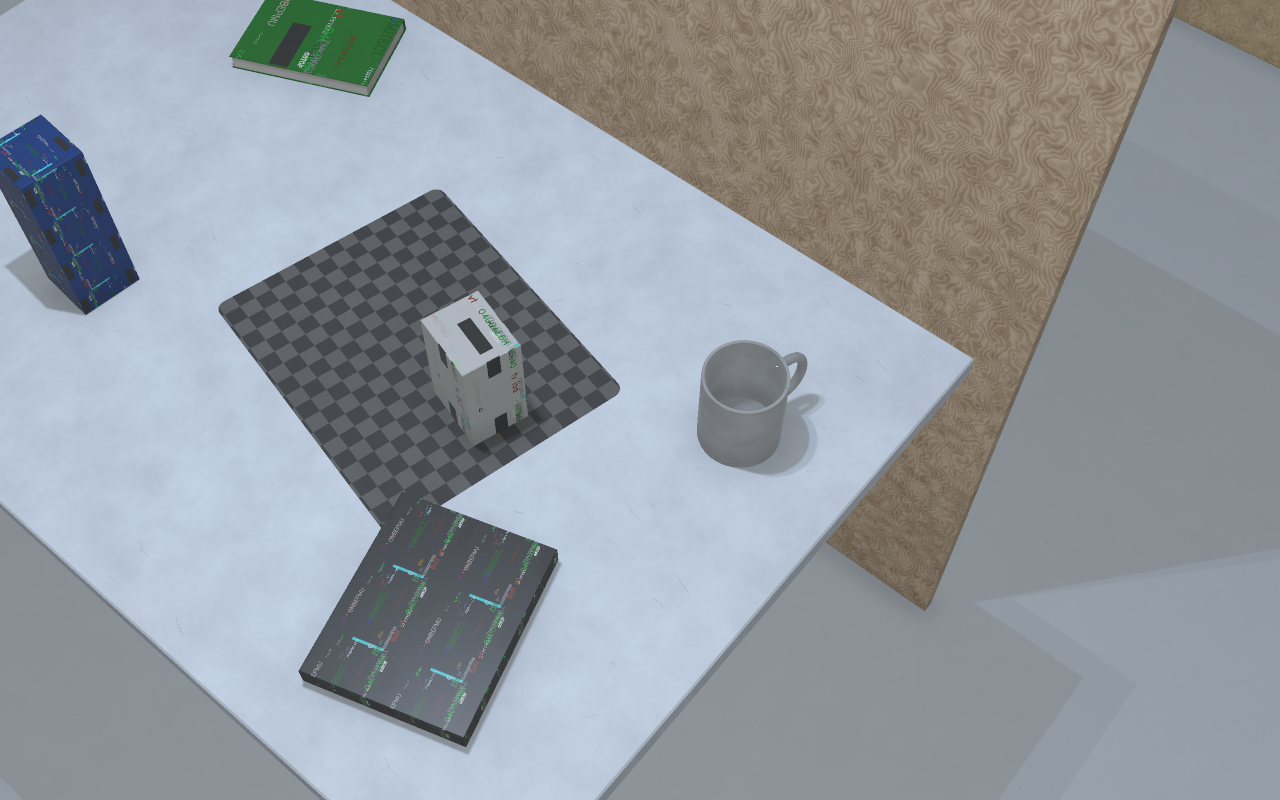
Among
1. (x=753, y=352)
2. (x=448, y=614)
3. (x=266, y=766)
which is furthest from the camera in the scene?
(x=266, y=766)

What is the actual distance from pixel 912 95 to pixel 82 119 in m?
0.943

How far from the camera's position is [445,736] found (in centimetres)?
123.6

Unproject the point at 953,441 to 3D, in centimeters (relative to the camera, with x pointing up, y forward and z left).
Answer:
(-5.5, 190.2, -41.8)

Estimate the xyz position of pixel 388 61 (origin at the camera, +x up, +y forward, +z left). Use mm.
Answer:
(404, 1705, 300)

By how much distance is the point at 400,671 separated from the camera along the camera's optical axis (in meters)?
1.253

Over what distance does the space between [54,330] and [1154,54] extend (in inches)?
44.02

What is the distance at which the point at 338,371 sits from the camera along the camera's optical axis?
145.6cm

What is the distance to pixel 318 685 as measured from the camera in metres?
1.264

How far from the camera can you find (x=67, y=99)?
1.666 metres

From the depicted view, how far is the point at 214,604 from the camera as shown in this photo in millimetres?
1312

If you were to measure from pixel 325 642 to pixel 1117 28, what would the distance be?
903 millimetres

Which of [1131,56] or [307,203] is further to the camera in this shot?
[307,203]

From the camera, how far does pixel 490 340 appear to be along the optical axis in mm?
1329

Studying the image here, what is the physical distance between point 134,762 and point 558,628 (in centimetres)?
111.1

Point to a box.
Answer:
(63, 214)

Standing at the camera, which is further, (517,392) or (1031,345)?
(1031,345)

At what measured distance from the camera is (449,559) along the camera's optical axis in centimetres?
131.4
